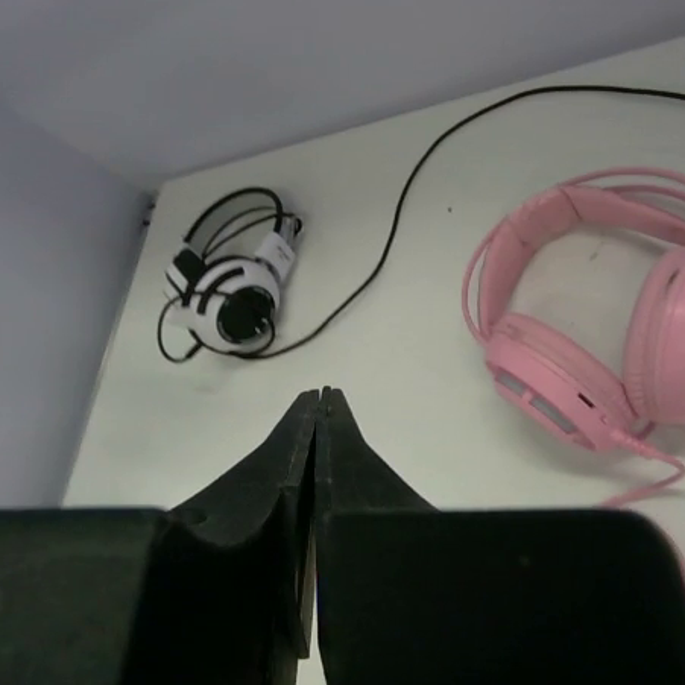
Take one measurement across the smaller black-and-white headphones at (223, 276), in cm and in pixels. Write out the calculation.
Physical span: about 12.0 cm
Edge pixels: (171, 262), (281, 292)
Apparent span = sqrt((281 - 171)^2 + (292 - 262)^2) = 114 px
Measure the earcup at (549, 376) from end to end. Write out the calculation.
Physical span: about 9.3 cm
Edge pixels: (492, 334), (620, 429)
Apparent span = sqrt((620 - 492)^2 + (429 - 334)^2) = 159 px
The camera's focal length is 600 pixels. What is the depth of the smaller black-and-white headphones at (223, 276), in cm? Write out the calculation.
Distance = focal length * physical span / apparent span = 600 * 12.0 / 114 = 63.2 cm
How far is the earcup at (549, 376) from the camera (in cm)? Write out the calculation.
Distance = focal length * physical span / apparent span = 600 * 9.3 / 159 = 35.1 cm
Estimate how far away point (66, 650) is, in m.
0.029
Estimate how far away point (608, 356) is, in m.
0.427
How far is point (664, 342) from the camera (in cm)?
31.2
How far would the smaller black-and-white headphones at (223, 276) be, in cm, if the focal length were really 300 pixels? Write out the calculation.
Distance = focal length * physical span / apparent span = 300 * 12.0 / 114 = 31.6 cm
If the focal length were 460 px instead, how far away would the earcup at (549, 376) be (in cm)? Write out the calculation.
Distance = focal length * physical span / apparent span = 460 * 9.3 / 159 = 26.9 cm
